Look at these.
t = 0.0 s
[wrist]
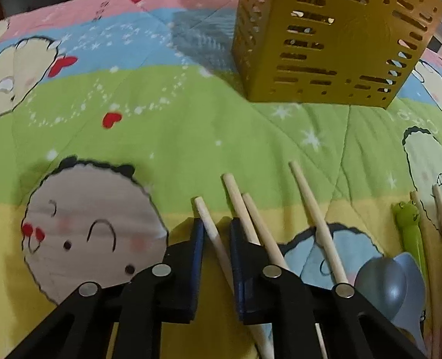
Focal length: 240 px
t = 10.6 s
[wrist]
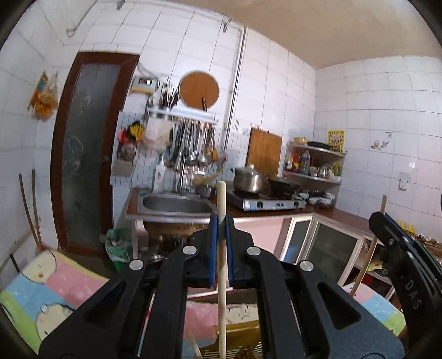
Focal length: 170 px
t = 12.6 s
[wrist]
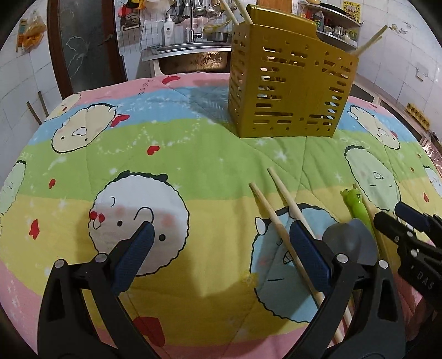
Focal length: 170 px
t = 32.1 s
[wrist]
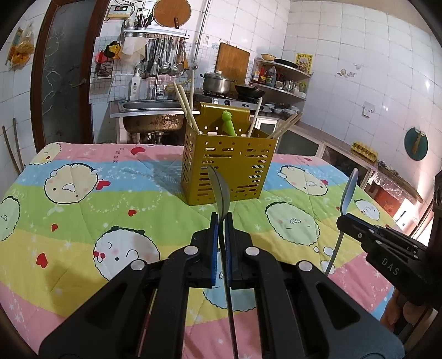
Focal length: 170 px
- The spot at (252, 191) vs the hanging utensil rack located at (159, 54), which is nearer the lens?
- The spot at (252, 191).
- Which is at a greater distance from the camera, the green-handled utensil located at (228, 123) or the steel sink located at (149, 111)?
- The steel sink.
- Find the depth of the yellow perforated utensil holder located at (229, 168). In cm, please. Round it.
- 29 centimeters.
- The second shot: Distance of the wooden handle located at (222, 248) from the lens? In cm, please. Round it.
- 11 centimeters.
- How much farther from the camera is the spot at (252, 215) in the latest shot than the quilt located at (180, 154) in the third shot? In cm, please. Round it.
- 12 centimeters.
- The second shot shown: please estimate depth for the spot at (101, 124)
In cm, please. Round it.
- 108 centimeters.
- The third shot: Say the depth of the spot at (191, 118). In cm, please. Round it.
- 21 centimeters.
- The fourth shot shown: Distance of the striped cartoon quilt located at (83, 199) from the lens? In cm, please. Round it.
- 23 centimeters.
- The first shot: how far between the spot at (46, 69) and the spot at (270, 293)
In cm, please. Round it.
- 25 centimeters.
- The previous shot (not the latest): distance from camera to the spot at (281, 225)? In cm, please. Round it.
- 13 centimeters.
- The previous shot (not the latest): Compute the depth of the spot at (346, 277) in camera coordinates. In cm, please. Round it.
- 5 centimeters.
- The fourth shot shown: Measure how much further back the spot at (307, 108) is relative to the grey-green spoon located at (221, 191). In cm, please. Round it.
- 175 centimeters.
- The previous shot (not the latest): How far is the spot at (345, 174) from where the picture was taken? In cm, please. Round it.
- 16 centimeters.
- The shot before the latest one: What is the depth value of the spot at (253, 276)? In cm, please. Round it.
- 10 centimeters.
